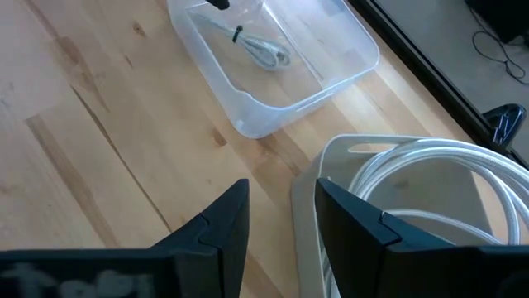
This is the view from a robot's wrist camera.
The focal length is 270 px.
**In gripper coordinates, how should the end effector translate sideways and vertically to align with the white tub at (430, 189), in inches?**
Move 5.6 inches right and 2.6 inches down.

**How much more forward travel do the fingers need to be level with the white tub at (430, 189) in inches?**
Close to 4.8 inches.

